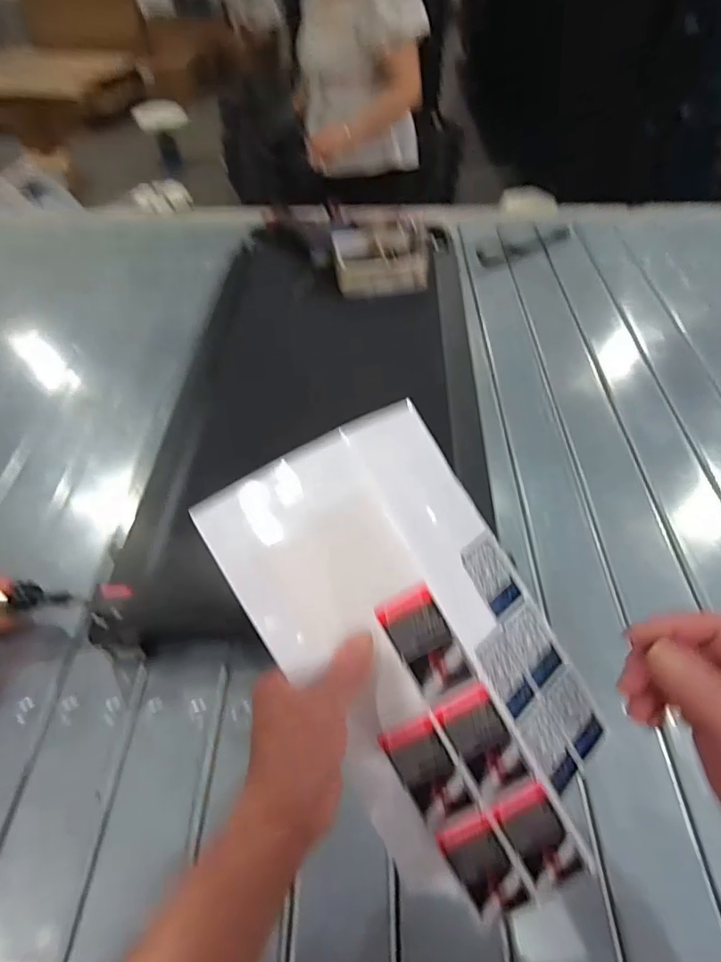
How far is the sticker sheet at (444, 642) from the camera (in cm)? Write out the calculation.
Edge pixels: (298, 451), (558, 885)
Actual size ≈ 30.7 cm
Size in the image = sqrt((558 - 298)^2 + (885 - 451)^2) = 506 px
Focal length ≈ 550 px
Depth = focal length * actual size / size in the image = 550 * 30.7 / 506 = 33.4 cm
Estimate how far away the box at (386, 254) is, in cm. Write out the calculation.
Edge pixels: (333, 259), (430, 259)
Actual size ≈ 19.6 cm
Size in the image = 430 - 333 = 97 px
Depth = focal length * actual size / size in the image = 550 * 19.6 / 97 = 111.1 cm
